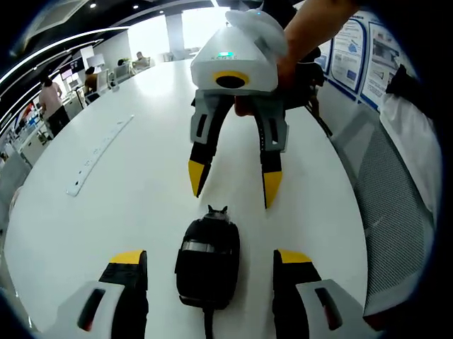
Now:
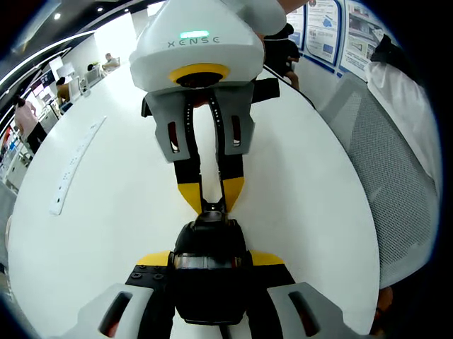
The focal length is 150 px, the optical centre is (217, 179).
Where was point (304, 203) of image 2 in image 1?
[302, 220]
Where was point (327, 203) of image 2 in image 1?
[324, 224]
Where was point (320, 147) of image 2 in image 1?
[327, 173]
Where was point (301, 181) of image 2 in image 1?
[303, 201]
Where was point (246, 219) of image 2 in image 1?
[248, 226]
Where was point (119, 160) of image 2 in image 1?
[143, 158]
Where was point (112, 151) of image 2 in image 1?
[137, 148]
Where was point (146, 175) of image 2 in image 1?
[166, 175]
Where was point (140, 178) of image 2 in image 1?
[161, 177]
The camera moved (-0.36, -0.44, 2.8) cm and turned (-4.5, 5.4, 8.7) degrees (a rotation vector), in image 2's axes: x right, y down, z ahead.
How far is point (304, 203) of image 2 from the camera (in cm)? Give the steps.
Match in image 1: (302, 220)
Lens distortion: too large to triangulate
Depth by eye ~ 17.4 cm
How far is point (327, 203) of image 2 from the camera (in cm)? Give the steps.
Match in image 1: (324, 224)
Lens distortion: too large to triangulate
Depth by eye ~ 17.0 cm
